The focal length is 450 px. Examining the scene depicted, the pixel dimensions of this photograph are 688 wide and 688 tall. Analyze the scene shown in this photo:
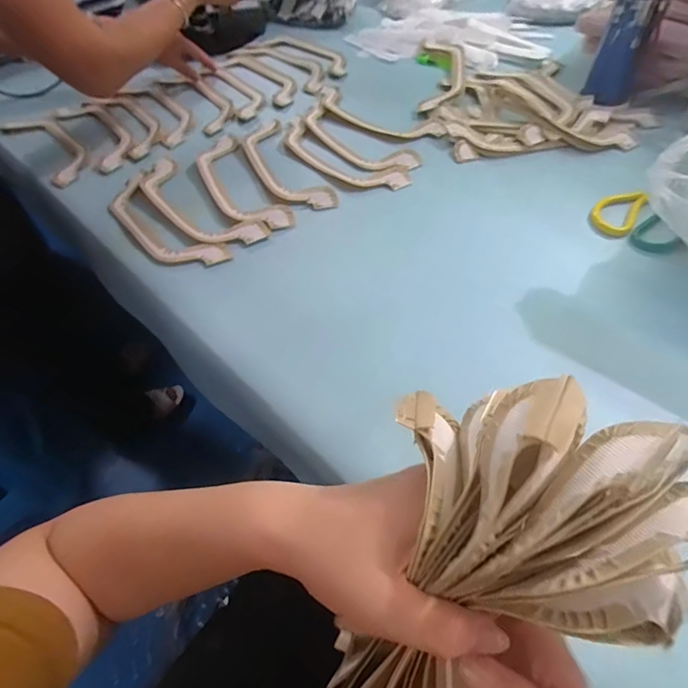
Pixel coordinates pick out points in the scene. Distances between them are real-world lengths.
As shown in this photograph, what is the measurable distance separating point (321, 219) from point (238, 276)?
0.150 metres

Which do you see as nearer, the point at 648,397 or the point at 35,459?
the point at 648,397

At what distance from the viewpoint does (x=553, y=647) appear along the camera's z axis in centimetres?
20.7

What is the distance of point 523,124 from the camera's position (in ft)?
2.397

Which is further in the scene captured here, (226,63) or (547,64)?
(226,63)

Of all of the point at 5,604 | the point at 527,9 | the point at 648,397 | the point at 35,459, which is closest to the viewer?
the point at 5,604

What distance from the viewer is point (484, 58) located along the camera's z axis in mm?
866

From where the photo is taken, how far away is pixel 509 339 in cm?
51.7

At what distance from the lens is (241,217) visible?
0.627 meters

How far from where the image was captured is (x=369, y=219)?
2.044ft

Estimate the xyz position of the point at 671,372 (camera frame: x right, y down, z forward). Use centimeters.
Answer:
(34.2, 3.0, 47.1)

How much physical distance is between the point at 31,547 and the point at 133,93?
0.882 metres

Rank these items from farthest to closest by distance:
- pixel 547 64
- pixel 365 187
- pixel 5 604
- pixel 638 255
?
pixel 547 64 → pixel 365 187 → pixel 638 255 → pixel 5 604

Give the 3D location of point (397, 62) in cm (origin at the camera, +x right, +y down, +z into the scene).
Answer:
(10.9, -57.4, 92.0)

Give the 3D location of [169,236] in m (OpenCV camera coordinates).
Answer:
(-0.243, -0.150, 0.627)

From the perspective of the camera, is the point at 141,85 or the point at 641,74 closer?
the point at 641,74

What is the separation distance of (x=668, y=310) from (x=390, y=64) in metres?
0.719

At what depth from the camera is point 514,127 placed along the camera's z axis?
730mm

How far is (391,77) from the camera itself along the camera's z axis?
868 mm

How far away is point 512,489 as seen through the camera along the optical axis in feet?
0.553

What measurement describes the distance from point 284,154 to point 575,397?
0.664 m

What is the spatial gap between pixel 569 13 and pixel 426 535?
1157 millimetres

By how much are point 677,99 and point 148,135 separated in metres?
0.878
